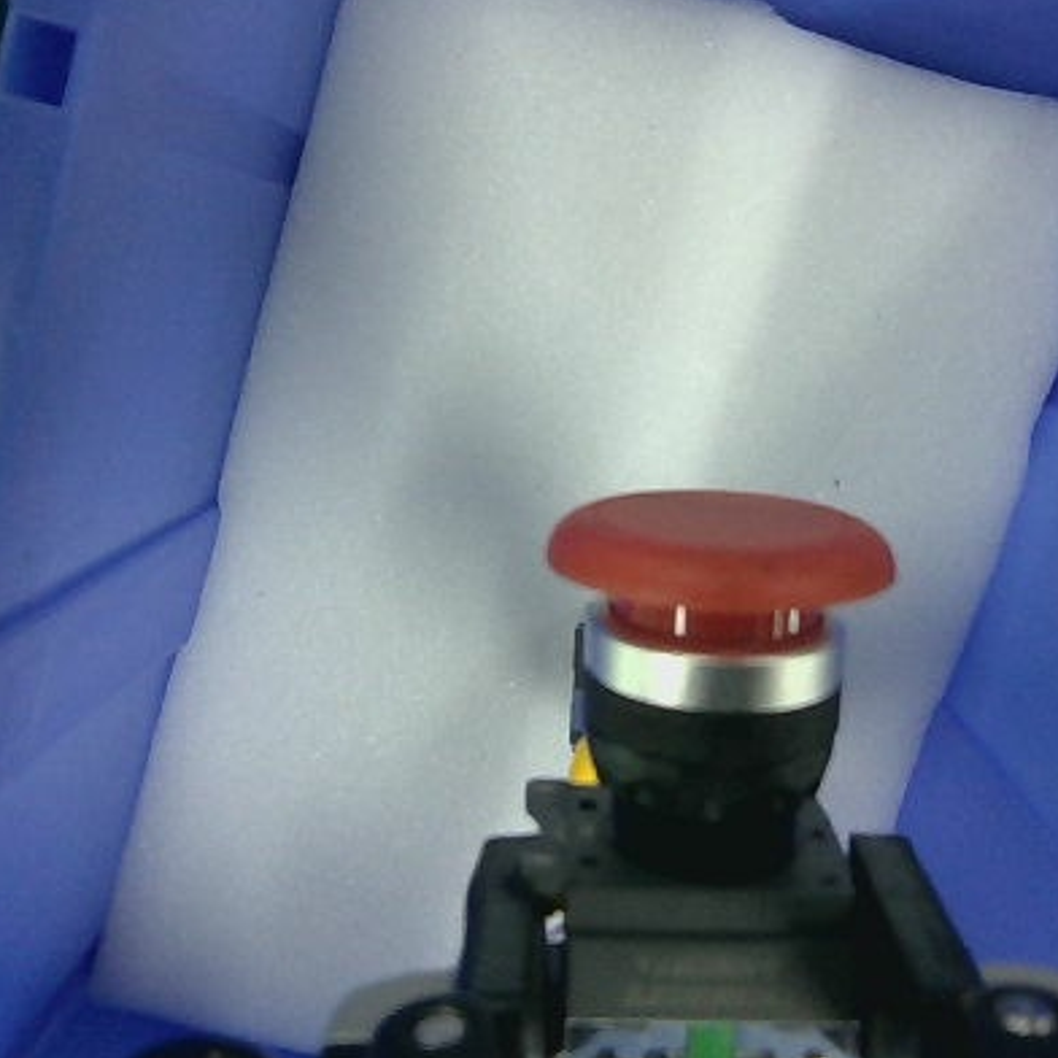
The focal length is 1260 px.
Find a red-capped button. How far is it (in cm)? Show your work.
Position in the image: (700, 568)
Edge pixels: (560, 572), (894, 572)
Span in pixels = 894 − 560 = 334 px
Physical span ≈ 4.2 cm
Distance = focal length × physical span / span in pixels = 1260 × 4.2 / 334 = 15.8 cm
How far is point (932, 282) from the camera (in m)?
0.276
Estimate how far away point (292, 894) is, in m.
0.293
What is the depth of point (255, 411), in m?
0.278
